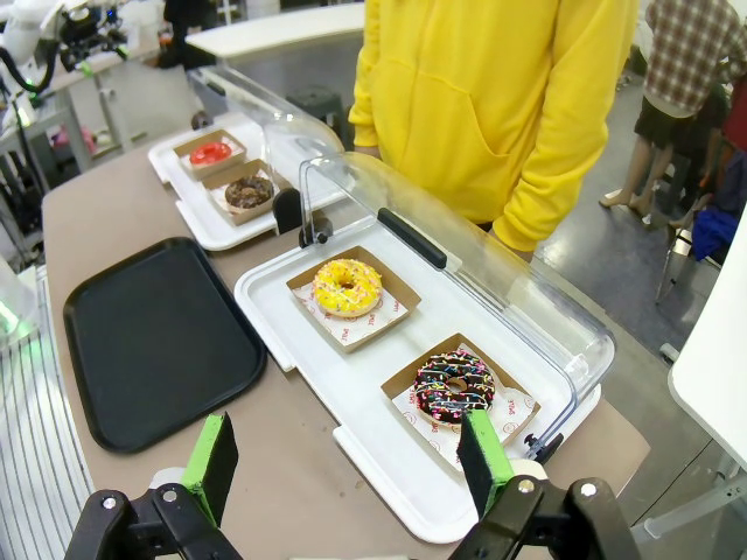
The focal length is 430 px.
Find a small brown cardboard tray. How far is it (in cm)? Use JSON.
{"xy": [351, 333], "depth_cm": 55.6}
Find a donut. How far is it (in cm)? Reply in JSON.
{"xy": [346, 288], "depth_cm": 59.1}
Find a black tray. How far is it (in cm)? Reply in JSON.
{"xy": [165, 347], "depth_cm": 57.2}
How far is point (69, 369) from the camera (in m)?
0.545
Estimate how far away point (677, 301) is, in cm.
153.6
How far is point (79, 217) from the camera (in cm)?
80.6
